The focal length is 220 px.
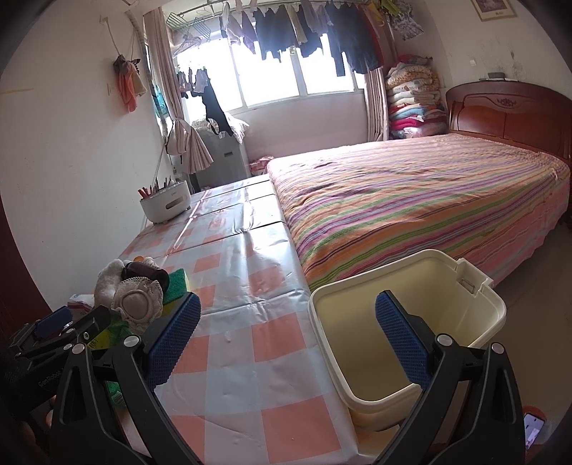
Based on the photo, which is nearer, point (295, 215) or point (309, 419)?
point (309, 419)

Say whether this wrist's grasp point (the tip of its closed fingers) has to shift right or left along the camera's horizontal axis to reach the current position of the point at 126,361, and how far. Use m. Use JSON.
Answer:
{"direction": "left", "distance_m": 0.056}

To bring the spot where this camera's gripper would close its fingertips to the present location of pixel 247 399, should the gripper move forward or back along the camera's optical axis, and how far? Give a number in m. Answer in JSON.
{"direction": "forward", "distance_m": 0.033}

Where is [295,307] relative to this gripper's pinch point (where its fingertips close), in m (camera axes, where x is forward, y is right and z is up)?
(0.134, 0.009, -0.053)

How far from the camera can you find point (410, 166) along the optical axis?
2.354 ft

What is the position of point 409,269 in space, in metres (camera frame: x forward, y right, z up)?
(0.279, 0.175, -0.049)

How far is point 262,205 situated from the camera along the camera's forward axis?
0.663 m

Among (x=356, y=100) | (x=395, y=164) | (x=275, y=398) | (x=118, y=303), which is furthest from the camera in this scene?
(x=356, y=100)

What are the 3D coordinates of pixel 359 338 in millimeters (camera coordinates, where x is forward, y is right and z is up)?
(287, 106, -152)

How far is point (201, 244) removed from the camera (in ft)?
1.666

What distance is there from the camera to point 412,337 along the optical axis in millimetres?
69

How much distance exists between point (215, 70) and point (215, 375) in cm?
308.1

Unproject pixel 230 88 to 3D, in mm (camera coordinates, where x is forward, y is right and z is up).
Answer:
(2257, -723, 1861)

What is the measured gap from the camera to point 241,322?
0.258m

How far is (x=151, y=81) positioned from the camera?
1.174 metres

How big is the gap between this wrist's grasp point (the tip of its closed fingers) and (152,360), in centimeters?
8.7

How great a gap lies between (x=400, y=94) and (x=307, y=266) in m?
2.745

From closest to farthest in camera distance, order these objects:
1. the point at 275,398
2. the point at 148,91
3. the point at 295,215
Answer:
the point at 275,398
the point at 295,215
the point at 148,91

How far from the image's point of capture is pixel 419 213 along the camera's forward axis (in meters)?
0.398

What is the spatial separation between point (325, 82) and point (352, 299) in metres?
3.040

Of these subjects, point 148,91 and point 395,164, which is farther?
point 148,91

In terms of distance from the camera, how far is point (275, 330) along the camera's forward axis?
23.7 cm

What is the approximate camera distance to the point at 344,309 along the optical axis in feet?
0.898

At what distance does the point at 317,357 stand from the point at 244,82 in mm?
2971

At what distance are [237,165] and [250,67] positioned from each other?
1410 mm

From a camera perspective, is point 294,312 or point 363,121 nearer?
point 294,312

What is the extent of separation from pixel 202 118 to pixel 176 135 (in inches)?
15.45
